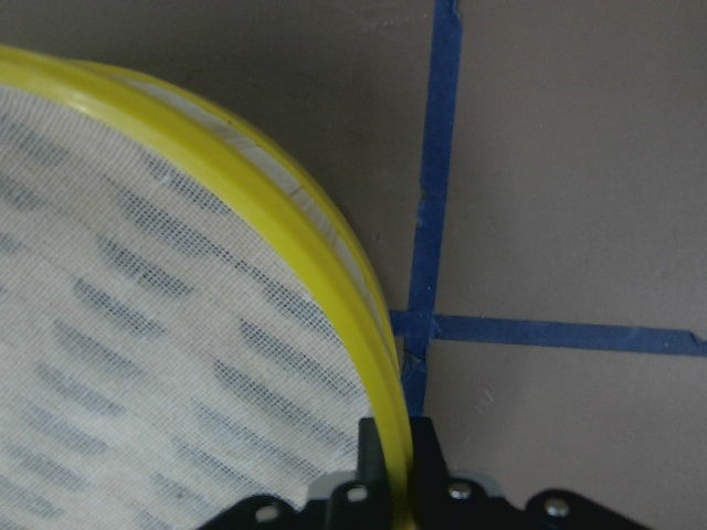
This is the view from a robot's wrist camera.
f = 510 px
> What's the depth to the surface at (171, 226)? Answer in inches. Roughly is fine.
~6in
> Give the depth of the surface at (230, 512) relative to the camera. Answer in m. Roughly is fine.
~0.11m
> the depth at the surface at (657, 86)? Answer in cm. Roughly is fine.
~17cm
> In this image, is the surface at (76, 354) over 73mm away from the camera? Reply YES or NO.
YES
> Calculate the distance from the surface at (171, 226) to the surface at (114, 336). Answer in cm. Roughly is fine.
~4cm
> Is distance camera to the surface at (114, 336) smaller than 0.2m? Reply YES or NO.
YES
